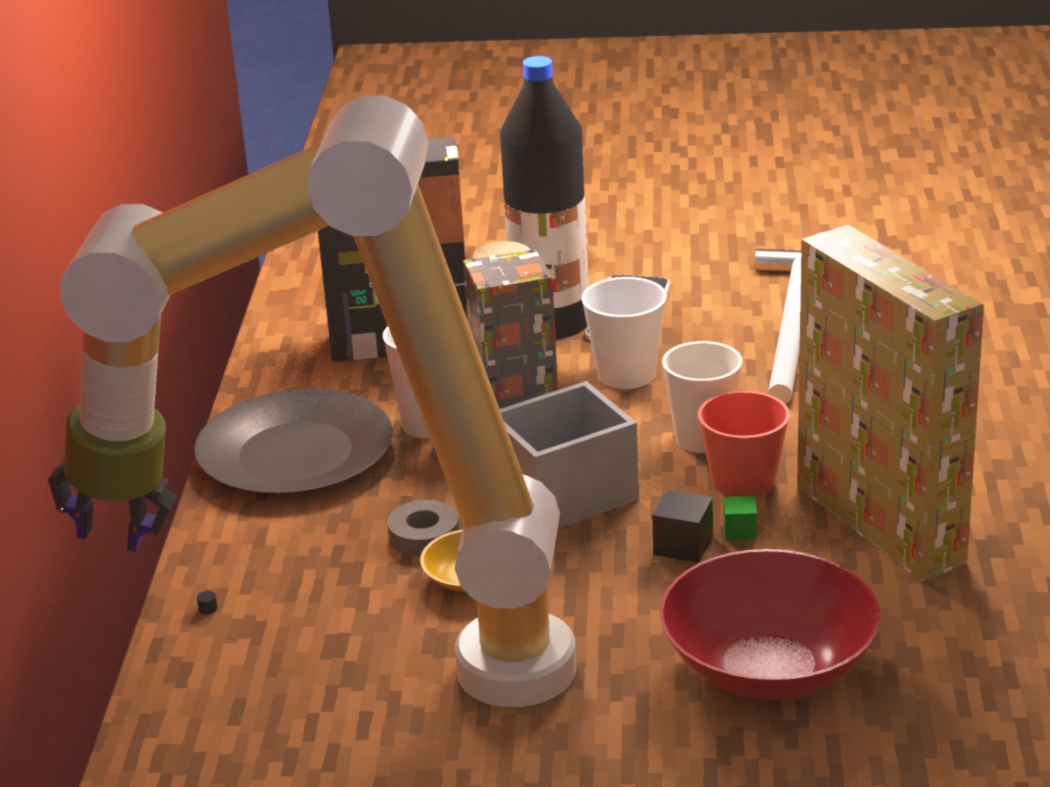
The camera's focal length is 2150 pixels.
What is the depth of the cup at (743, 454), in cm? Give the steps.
True size ≈ 10.6 cm
Edge pixels: (743, 391), (743, 496)
Size in the image = 496 - 391 = 105 px
Distance = focal length * true size / size in the image = 2150 * 10.6 / 105 = 217.0 cm
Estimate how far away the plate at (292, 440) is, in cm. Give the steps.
True size ≈ 20.1 cm
Edge pixels: (195, 454), (391, 426)
Size in the image = sqrt((391 - 195)^2 + (454 - 426)^2) = 198 px
Distance = focal length * true size / size in the image = 2150 * 20.1 / 198 = 218.3 cm
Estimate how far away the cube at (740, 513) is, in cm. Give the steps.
True size ≈ 4.0 cm
Edge pixels: (740, 497), (740, 539)
Size in the image = 539 - 497 = 42 px
Distance = focal length * true size / size in the image = 2150 * 4.0 / 42 = 204.8 cm
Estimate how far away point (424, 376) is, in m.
1.691
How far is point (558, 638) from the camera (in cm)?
185.0
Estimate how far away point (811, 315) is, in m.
1.984
